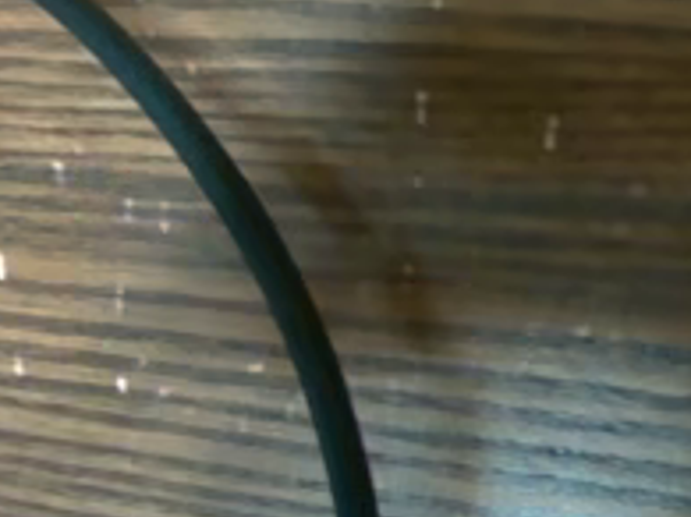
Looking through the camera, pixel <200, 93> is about 0.121 m away.
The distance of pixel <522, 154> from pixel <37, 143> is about 0.054 m.
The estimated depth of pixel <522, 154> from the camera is 0.112 m.
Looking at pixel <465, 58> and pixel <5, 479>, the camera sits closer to pixel <465, 58>.
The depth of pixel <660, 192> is 0.109 m.
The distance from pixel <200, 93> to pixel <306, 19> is 0.014 m.
